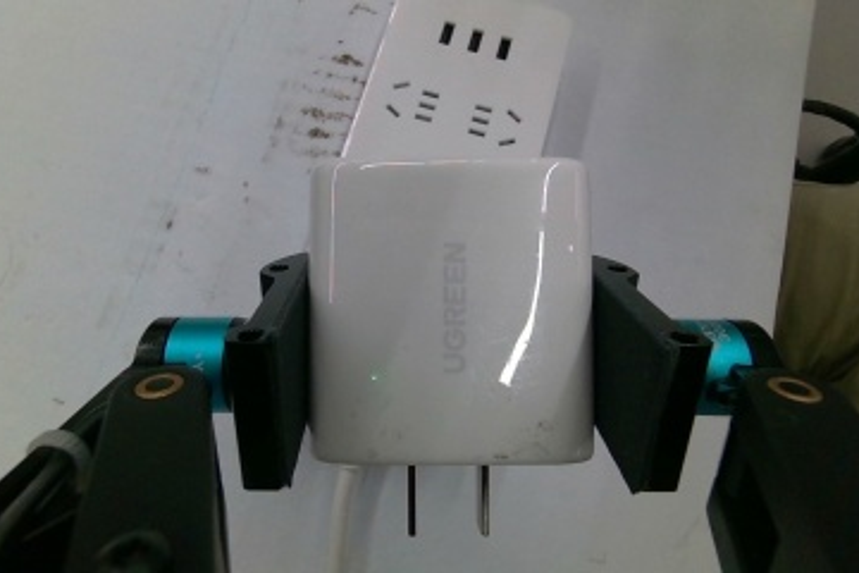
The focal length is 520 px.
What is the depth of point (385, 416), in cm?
9.2
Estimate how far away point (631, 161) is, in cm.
26.5
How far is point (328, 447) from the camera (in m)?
0.092
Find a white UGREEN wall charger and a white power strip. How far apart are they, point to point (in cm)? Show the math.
White UGREEN wall charger: pixel (449, 268), depth ≈ 9.2 cm
White power strip: pixel (456, 101), depth ≈ 23.9 cm
Difference in the image plane ≈ 8.4 cm
Depth difference = 23.9 − 9.2 = 14.7 cm
Straight-line distance = √(difference in the image plane² + depth difference²) = √(8.4² + 14.7²) = 16.9 cm
